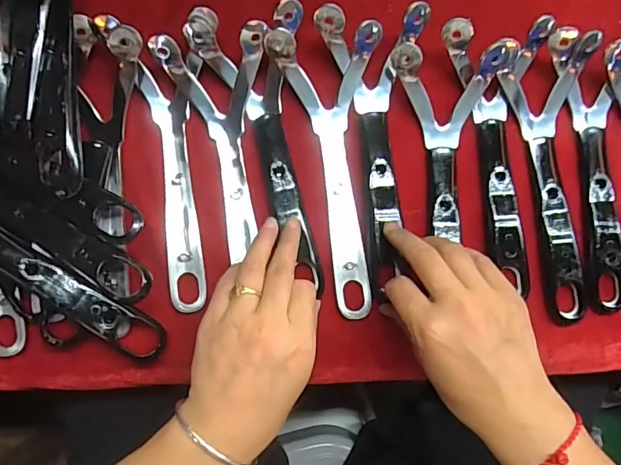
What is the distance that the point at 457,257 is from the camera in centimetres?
30.6

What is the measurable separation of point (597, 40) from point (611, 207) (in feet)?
0.435

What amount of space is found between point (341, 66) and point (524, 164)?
0.169 m

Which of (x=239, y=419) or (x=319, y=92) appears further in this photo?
(x=319, y=92)

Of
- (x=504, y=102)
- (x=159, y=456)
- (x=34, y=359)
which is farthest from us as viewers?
(x=504, y=102)

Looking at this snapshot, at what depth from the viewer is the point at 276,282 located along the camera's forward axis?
0.311 metres

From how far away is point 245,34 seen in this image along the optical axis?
13.65 inches

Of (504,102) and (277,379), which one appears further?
(504,102)

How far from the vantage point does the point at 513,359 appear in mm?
281

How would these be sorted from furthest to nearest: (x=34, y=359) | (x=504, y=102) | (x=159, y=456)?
(x=504, y=102) > (x=34, y=359) > (x=159, y=456)

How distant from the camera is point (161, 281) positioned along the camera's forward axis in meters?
0.352

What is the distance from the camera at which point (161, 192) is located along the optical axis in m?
0.362

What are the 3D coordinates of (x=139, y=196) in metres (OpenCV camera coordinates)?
(-0.130, -0.028, 0.359)

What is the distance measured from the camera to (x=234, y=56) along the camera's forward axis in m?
0.365

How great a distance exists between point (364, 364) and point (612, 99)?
0.302 meters

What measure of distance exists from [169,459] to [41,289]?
0.475 ft

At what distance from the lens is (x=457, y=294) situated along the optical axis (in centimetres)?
28.8

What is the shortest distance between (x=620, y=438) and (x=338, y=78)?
105.3 centimetres

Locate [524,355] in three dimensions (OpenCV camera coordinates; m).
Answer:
(0.130, 0.075, 0.286)

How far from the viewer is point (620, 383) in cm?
101.4

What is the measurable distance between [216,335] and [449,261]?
0.510 feet

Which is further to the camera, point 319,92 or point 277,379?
point 319,92

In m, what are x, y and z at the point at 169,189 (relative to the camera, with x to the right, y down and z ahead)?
(-0.109, -0.033, 0.363)
